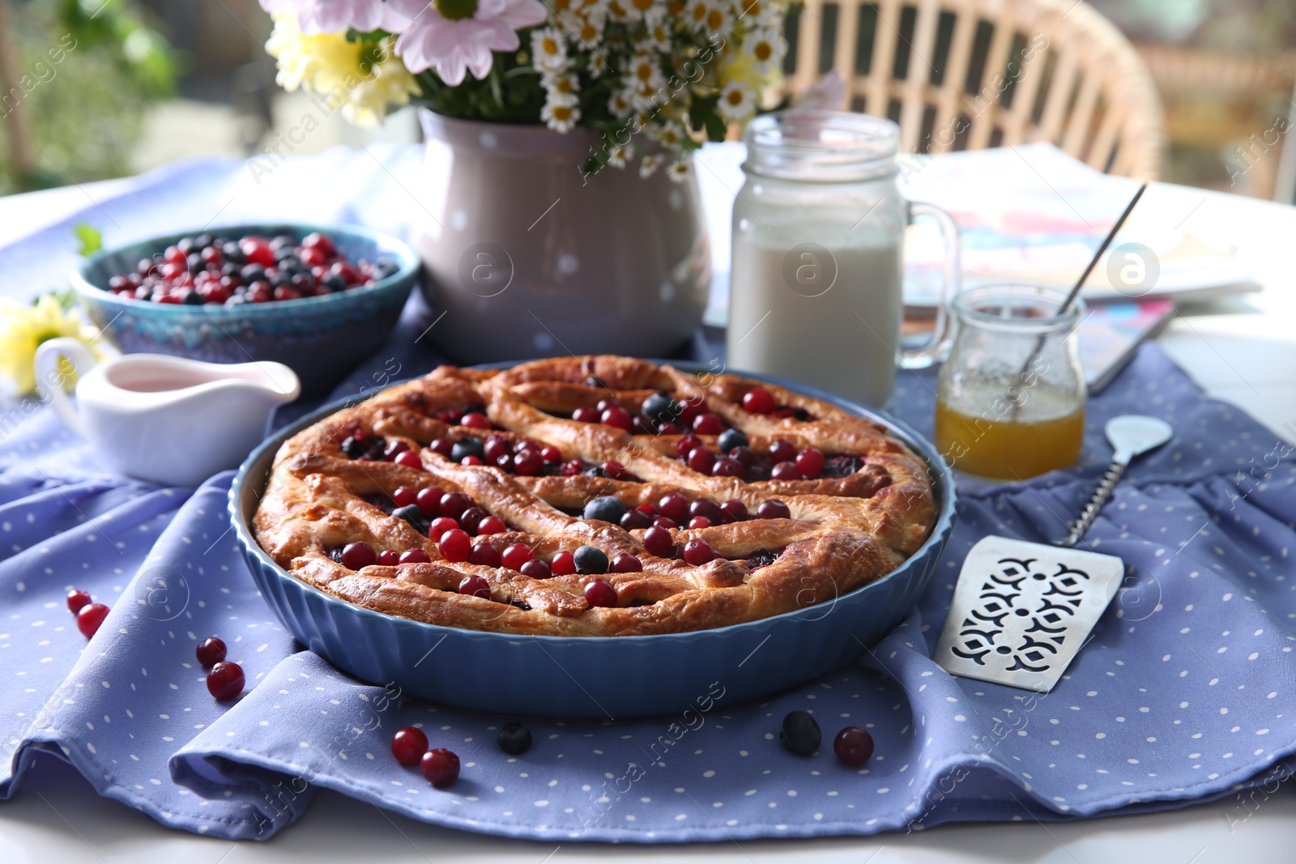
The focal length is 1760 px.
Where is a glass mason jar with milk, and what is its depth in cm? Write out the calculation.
Position in the image: (824, 254)
Opposite edges: (814, 112), (837, 391)
Apparent size = √((837 − 814)² + (391 − 112)²) = 280 px
Real size ≈ 13.1 cm
Depth = focal length × real size ÷ apparent size = 1760 × 13.1 ÷ 280 = 82.3 cm
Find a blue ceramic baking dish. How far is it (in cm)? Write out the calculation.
Position in the image: (593, 658)
Opposite edges: (292, 632), (904, 617)
Apparent size = √((904 − 292)² + (632 − 617)²) = 612 px
Real size ≈ 21.2 cm
Depth = focal length × real size ÷ apparent size = 1760 × 21.2 ÷ 612 = 61.0 cm
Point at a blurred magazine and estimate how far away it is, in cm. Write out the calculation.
Position in the image: (1058, 229)
Opposite edges: (905, 193), (1257, 284)
Apparent size = √((1257 − 905)² + (284 − 193)²) = 364 px
Real size ≈ 20.7 cm
Depth = focal length × real size ÷ apparent size = 1760 × 20.7 ÷ 364 = 100.1 cm
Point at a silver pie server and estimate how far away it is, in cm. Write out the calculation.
Position in the image: (1040, 589)
Opposite edges: (972, 676), (1161, 423)
Apparent size = √((1161 − 972)² + (676 − 423)²) = 316 px
Real size ≈ 12.1 cm
Depth = focal length × real size ÷ apparent size = 1760 × 12.1 ÷ 316 = 67.4 cm
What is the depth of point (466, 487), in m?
0.692
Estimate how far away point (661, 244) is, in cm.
83.1
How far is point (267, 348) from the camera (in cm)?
80.8
